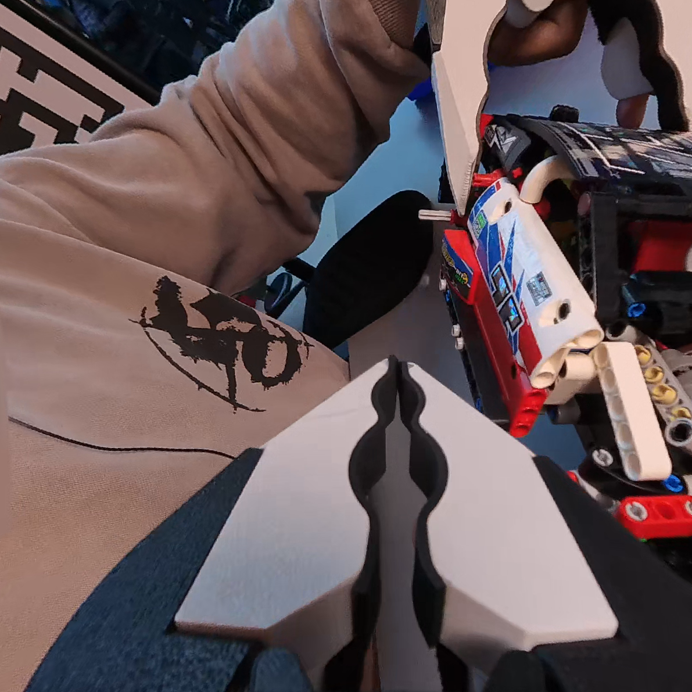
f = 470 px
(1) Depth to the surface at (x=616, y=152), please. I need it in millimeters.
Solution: Around 155 millimeters.
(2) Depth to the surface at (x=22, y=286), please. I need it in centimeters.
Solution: 33.4 centimeters or so.
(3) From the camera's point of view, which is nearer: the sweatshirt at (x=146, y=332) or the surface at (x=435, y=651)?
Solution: The surface at (x=435, y=651).
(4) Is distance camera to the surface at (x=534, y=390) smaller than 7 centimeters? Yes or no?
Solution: No
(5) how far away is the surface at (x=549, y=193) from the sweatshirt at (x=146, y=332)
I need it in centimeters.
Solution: The distance is about 28.4 centimeters.
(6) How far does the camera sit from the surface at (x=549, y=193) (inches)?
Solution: 7.0 inches from the camera.
